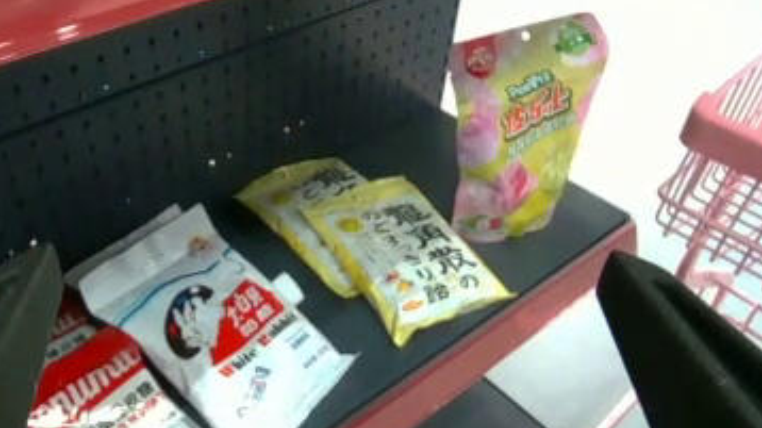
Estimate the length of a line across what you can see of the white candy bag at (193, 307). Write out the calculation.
Real size ≈ 20.8 cm
Edges: (132, 246), (304, 418)
Apparent size = √((304 - 132)² + (418 - 246)²) = 243 px
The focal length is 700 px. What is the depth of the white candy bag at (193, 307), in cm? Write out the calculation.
Distance from the camera = focal length · real size / apparent size = 700 · 20.8 / 243 = 59.9 cm
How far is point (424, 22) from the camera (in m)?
0.789
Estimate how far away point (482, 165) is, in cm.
65.2
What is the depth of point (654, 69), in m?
2.091
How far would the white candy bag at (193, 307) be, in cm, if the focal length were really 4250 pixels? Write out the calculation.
Distance from the camera = focal length · real size / apparent size = 4250 · 20.8 / 243 = 363.8 cm
